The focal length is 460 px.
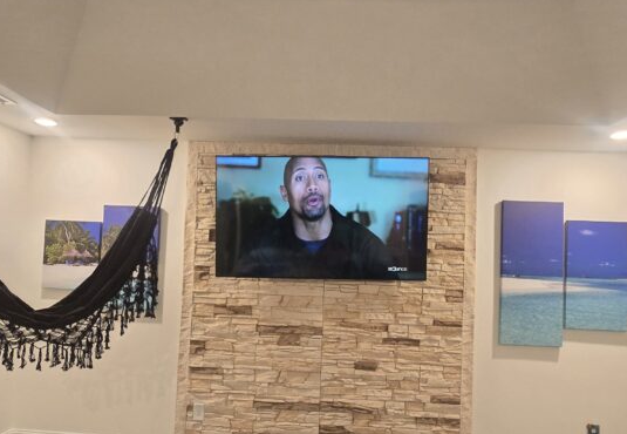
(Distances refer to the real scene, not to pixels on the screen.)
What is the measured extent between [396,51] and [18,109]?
205 cm

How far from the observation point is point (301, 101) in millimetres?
2402

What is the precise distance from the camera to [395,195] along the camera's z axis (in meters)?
2.88

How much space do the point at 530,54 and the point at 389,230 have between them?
4.01ft

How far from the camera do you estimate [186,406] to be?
3.04 m

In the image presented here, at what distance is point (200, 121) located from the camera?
2.61 m

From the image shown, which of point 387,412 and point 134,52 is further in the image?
point 387,412

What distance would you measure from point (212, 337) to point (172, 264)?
556 mm

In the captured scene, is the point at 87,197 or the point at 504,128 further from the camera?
the point at 87,197

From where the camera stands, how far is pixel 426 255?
291cm

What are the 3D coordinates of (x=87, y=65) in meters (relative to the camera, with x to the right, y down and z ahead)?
(-1.17, -0.78, 2.42)

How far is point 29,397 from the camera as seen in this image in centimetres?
314

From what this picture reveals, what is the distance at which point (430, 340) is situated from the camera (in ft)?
9.74

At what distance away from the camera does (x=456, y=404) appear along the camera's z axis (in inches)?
115

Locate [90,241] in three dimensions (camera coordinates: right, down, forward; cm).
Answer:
(-151, 16, 317)

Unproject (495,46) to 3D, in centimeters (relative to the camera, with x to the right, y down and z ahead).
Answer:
(88, -83, 226)

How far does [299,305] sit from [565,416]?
1822 millimetres

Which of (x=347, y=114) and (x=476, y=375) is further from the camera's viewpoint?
(x=476, y=375)

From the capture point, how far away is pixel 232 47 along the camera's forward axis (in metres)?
2.33

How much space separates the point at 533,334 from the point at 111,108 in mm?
2846

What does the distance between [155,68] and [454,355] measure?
2.44 meters
